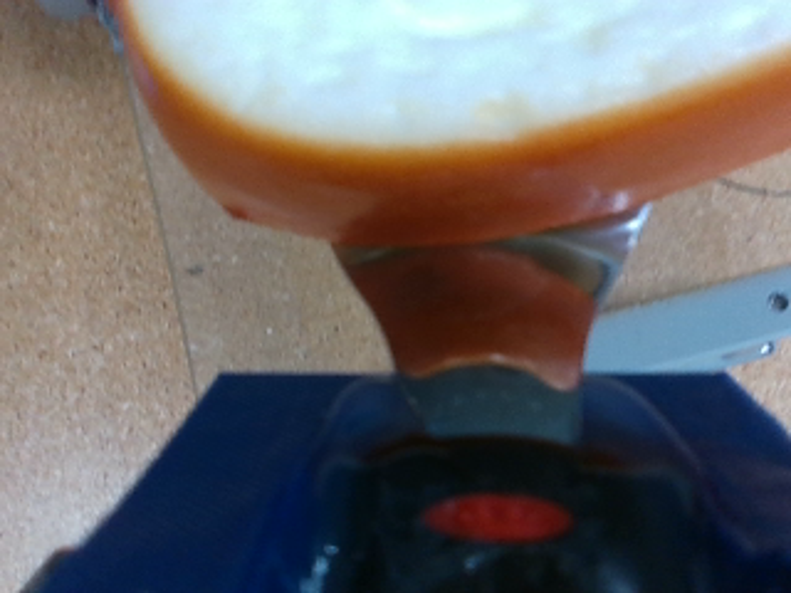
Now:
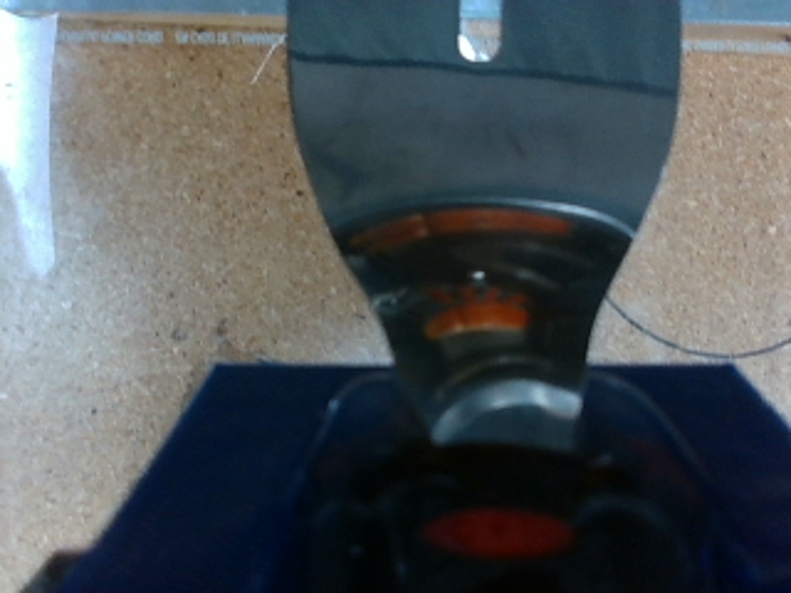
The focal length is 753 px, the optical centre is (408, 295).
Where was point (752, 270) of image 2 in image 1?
out of view
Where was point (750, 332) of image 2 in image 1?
out of view
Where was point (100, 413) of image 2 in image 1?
[341, 331]
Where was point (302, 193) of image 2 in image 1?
hidden
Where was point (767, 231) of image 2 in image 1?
out of view
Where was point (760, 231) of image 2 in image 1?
out of view
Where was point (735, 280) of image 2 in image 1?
out of view
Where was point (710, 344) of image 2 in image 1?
out of view
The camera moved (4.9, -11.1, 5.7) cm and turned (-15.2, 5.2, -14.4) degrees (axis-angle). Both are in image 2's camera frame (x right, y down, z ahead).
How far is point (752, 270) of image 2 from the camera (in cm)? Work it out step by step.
In image 1: out of view, so can't triangulate
Depth by eye: about 26.6 cm
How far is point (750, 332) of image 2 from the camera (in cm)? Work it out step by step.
In image 1: out of view, so can't triangulate
Depth by eye: about 26.7 cm
